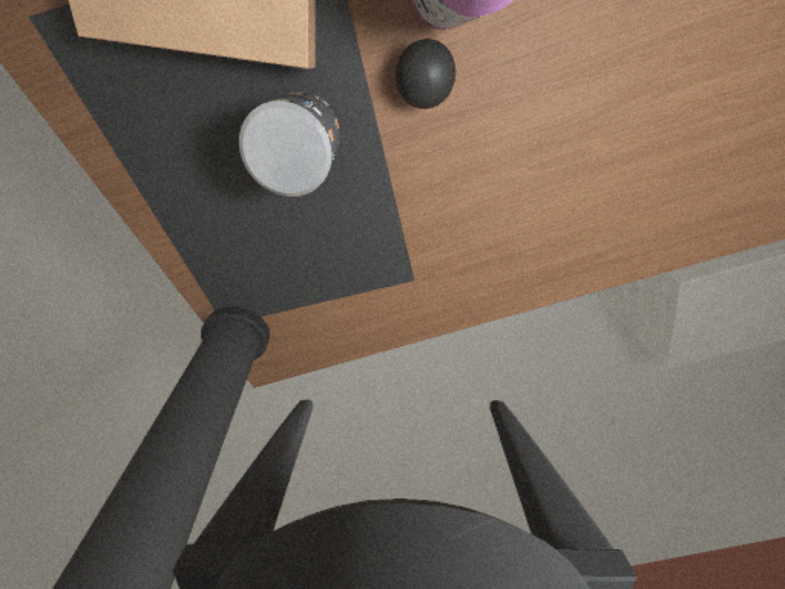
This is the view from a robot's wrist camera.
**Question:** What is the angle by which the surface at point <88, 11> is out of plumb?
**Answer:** Approx. 90°

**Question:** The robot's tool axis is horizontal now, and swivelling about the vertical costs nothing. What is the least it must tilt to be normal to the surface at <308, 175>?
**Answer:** Approx. 89°

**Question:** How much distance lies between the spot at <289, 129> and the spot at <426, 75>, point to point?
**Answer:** Approx. 13 centimeters

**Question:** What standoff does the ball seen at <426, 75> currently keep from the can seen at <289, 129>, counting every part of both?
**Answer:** Approx. 7 centimeters

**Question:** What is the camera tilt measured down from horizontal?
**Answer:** Approx. 57°

